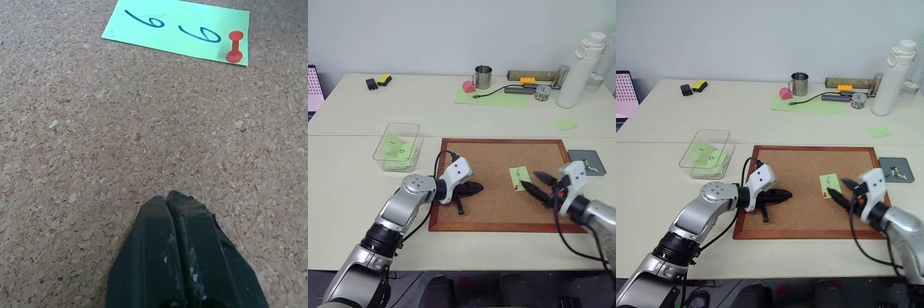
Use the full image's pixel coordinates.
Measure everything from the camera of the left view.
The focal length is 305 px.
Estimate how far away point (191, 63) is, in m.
0.150
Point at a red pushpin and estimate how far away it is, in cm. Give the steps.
Location: (234, 45)
Edges: (234, 63), (235, 31)
Size in pixels = sqrt((235 - 234)**2 + (63 - 31)**2) = 32 px
Real size ~ 1.5 cm
Depth = focal length * real size / size in pixels = 305 * 1.5 / 32 = 14.3 cm
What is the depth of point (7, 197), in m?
0.106
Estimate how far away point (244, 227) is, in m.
0.104
